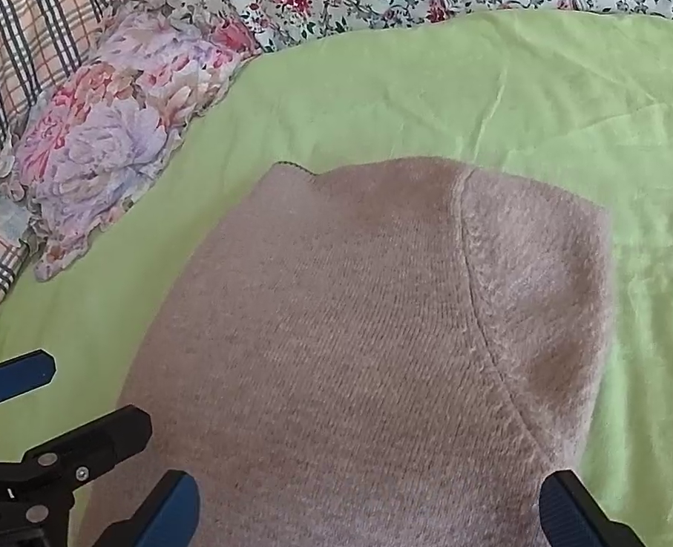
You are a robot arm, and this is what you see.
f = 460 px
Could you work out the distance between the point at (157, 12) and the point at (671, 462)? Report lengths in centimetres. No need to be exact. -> 80 cm
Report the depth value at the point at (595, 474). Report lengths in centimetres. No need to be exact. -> 16 cm
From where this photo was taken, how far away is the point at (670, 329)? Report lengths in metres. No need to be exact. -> 0.19 m
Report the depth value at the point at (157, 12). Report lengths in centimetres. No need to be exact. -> 60 cm
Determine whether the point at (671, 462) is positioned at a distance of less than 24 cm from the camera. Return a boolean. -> true
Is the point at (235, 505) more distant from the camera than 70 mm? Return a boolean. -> true
